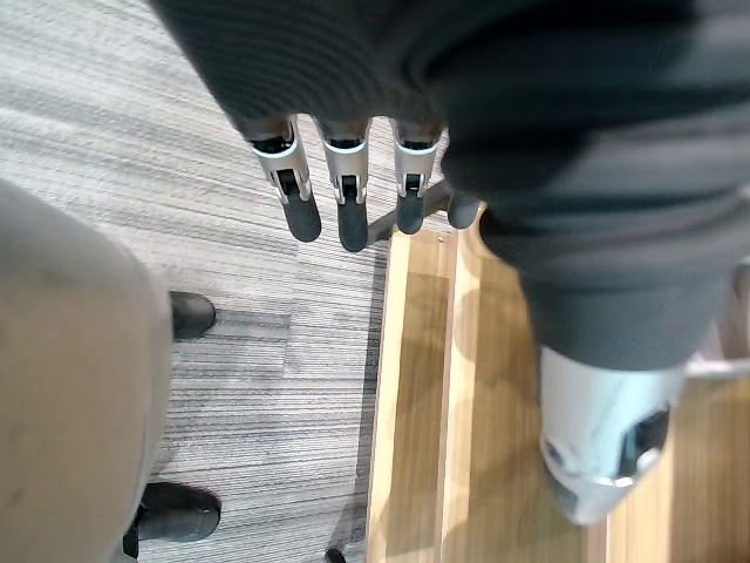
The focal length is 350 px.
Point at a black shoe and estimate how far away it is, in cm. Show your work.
Pixel: (193, 313)
Opposite edges: (191, 294), (195, 338)
Size in pixels = sqrt((195 - 191)**2 + (338 - 294)**2) = 44 px
Real size ~ 6.2 cm
Distance = focal length * real size / size in pixels = 350 * 6.2 / 44 = 49.3 cm
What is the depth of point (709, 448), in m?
0.25
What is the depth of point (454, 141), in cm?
5.8
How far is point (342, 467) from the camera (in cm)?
58.9
